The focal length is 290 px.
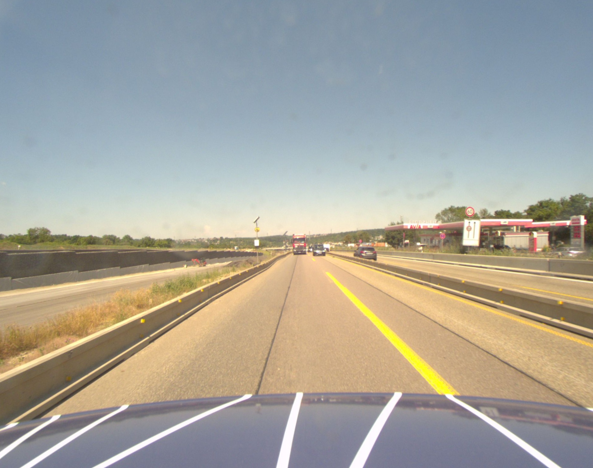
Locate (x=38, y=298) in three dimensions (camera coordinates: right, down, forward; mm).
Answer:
(-23126, 5781, 26193)

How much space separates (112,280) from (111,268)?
10.4m

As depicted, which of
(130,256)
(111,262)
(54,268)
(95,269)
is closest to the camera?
(54,268)

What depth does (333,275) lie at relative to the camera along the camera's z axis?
15169 mm

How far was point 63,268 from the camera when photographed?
4227 centimetres

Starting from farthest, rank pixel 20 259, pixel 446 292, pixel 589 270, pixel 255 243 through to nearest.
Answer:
pixel 20 259, pixel 255 243, pixel 589 270, pixel 446 292

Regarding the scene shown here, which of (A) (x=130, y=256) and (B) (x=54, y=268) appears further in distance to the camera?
(A) (x=130, y=256)

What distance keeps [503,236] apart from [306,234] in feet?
112

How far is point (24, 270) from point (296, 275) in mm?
39513

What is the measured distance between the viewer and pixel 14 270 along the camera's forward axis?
1388 inches

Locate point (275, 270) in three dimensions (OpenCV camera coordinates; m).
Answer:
(-1.43, 2.50, 19.85)

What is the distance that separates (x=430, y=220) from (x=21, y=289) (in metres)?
60.6

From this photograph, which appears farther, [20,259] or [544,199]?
[544,199]

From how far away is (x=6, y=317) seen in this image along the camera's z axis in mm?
17861

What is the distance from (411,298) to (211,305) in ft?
19.4

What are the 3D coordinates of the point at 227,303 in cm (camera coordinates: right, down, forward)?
(-207, 210, 874)

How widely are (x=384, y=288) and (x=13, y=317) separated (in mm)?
21724

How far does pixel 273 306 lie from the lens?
803 cm

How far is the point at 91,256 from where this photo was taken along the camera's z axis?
4794 cm

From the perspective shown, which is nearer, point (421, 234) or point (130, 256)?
point (130, 256)

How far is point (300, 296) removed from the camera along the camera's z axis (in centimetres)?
936

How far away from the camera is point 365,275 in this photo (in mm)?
14695

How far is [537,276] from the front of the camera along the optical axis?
13.6 meters
